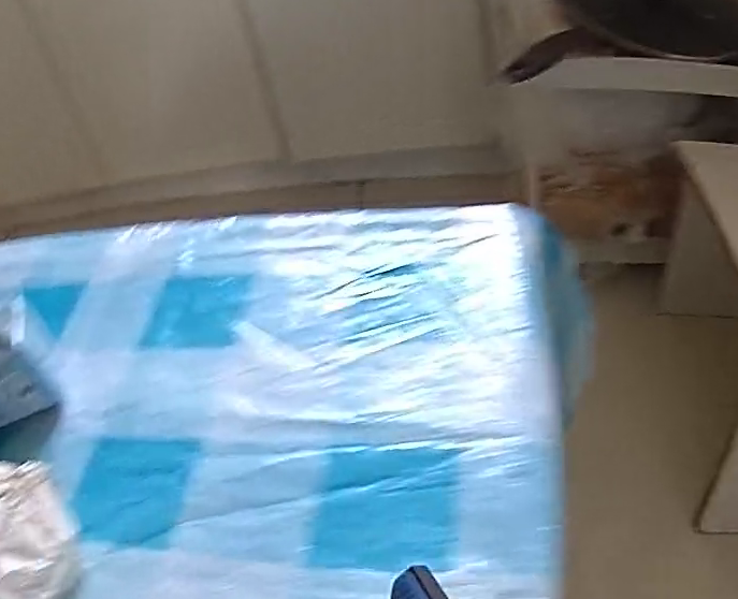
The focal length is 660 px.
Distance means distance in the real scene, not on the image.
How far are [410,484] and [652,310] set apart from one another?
0.754 m

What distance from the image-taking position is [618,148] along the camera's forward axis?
33.57 inches

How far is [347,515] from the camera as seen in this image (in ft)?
0.785

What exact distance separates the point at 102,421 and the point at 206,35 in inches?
34.05

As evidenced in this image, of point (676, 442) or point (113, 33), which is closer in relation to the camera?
point (676, 442)

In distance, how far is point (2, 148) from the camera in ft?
3.754

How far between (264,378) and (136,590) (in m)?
0.113

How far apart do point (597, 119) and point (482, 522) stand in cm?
73.4

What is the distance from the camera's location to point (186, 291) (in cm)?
35.4

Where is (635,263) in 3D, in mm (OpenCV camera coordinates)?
(414, -68, 962)

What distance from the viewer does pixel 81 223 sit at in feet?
4.124

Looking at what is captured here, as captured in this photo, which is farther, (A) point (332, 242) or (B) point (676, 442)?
(B) point (676, 442)

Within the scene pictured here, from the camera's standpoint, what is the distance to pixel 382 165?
1147 millimetres

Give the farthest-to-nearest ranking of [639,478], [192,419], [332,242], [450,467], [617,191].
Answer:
[617,191] → [639,478] → [332,242] → [192,419] → [450,467]

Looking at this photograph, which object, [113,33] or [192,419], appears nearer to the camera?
[192,419]

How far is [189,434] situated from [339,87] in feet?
2.858

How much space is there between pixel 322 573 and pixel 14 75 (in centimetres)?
114.2

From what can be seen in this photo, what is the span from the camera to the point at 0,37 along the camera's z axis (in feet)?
3.213

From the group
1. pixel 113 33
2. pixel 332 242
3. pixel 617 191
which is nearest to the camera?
pixel 332 242

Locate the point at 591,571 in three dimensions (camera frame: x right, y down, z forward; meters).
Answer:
(0.246, 0.264, 0.623)

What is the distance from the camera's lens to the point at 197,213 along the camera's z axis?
3.928 feet

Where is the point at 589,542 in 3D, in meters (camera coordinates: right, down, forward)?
(0.247, 0.242, 0.647)

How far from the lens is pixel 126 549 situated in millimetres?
236
